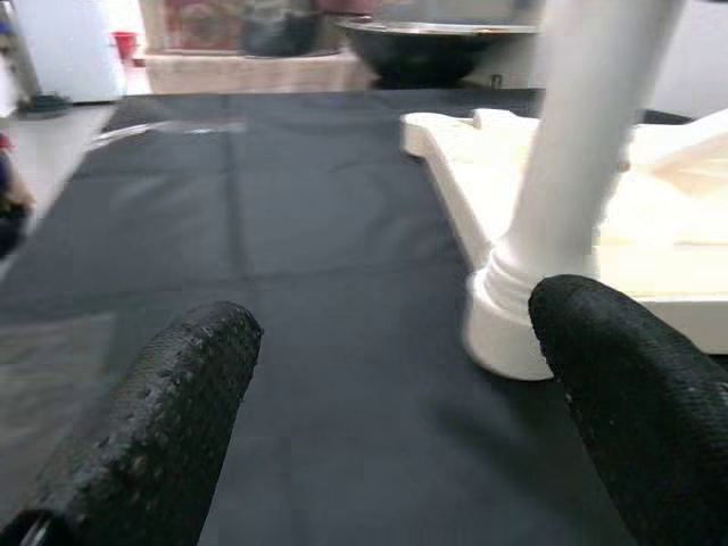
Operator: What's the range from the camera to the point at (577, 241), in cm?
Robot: Depth: 18.1 cm.
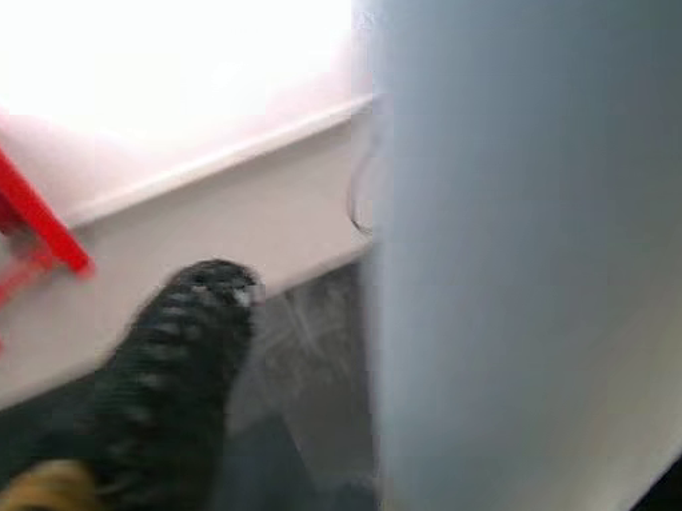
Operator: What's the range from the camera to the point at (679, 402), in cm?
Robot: Depth: 5.6 cm.
